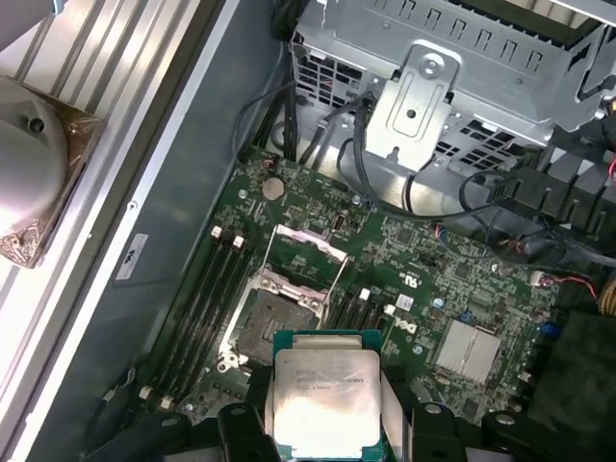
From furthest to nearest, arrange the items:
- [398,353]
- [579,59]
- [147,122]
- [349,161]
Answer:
1. [349,161]
2. [398,353]
3. [579,59]
4. [147,122]

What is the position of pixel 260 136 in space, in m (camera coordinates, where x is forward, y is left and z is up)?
(0.359, 0.043, 0.093)

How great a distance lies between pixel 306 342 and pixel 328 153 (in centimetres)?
23.2

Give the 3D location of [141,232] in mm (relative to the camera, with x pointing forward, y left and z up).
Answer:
(225, 97, 2)

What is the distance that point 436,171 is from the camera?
0.354 metres

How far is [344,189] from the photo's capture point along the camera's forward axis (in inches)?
13.28

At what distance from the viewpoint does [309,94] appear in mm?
347

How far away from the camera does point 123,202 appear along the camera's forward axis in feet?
0.627

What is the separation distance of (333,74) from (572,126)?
0.536 feet

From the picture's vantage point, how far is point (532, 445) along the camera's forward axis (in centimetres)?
9.5

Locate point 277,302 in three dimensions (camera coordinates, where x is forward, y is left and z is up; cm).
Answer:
(33.0, 2.4, -5.8)

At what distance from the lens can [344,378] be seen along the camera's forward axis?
0.155m

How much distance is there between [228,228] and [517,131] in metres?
0.238

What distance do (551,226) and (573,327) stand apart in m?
0.090

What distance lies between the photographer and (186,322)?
1.095 ft

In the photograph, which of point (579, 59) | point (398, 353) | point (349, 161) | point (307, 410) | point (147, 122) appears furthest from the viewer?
point (349, 161)

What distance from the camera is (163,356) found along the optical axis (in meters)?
0.331

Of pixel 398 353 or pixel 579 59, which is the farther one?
pixel 398 353

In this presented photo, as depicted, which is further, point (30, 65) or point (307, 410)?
point (30, 65)

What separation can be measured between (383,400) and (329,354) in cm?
2.7

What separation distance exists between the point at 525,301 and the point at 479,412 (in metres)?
0.103

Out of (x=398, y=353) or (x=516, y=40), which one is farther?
(x=398, y=353)

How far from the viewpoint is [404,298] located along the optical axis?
0.332 m
